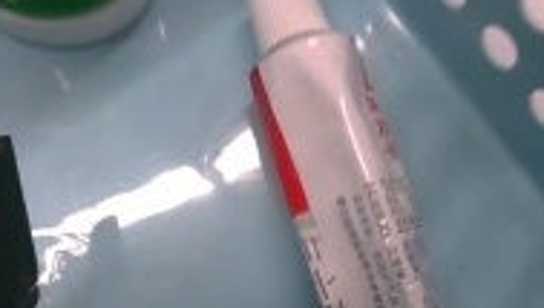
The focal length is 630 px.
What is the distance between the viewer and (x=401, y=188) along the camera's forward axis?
0.362 feet

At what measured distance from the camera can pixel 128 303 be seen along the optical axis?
12.3 centimetres

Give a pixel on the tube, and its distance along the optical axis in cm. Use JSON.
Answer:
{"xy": [378, 292], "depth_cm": 10.6}

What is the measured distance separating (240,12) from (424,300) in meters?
0.072

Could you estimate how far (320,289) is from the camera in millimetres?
112

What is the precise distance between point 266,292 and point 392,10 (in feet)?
0.218

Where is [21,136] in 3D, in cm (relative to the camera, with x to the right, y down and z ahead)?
(-5.1, -0.3, 12.9)

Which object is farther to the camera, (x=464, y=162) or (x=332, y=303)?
(x=464, y=162)

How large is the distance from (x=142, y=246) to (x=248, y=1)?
2.08 inches

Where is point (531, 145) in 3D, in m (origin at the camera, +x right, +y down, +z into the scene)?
(0.052, -0.002, 0.125)

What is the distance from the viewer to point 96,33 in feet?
0.424

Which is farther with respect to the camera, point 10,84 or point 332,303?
point 10,84

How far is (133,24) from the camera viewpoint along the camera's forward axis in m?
0.136

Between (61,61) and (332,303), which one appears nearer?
(332,303)

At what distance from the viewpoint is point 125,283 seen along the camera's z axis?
0.124 metres

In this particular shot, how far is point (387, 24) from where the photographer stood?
0.138 m

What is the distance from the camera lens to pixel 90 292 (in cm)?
12.3

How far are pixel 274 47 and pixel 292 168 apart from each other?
0.075ft
